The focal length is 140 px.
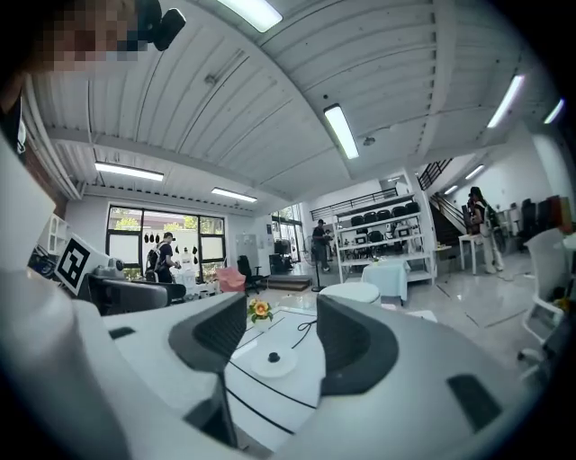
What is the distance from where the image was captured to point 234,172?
2.640m

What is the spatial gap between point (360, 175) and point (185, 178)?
412.2cm

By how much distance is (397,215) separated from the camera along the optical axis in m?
2.246

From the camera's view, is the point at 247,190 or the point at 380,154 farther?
the point at 247,190

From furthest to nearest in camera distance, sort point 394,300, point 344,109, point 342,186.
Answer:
point 342,186 > point 394,300 > point 344,109

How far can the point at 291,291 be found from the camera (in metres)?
3.462

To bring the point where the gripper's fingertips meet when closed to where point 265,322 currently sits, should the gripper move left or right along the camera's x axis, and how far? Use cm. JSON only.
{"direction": "left", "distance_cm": 6.5}

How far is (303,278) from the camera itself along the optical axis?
380.7cm

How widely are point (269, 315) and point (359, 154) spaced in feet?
10.476

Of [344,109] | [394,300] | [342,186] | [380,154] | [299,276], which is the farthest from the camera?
[299,276]

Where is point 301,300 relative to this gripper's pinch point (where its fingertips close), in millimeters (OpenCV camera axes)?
(444, 1491, 2650)

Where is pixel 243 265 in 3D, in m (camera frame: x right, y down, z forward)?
(-1.203, 1.111, 4.088)

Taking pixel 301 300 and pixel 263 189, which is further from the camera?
pixel 263 189

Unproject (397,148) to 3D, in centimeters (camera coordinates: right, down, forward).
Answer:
(243.8, -172.5, 209.9)

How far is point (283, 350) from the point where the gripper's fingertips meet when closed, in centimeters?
46.5

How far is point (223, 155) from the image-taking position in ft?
6.896

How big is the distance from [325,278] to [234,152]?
3893mm

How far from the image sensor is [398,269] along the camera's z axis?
1.556 m

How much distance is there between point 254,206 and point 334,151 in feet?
11.117

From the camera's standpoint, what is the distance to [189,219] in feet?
12.457

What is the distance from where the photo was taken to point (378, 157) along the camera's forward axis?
97.24 inches

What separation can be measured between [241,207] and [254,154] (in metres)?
2.843

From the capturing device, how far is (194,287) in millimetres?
2985

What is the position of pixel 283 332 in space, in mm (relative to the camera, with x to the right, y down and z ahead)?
(5, 441, 500)

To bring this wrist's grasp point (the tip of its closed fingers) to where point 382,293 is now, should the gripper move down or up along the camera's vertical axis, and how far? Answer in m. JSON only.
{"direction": "down", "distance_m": 0.932}

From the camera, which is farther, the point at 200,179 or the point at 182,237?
the point at 182,237

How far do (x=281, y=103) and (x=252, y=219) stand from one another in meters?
4.321
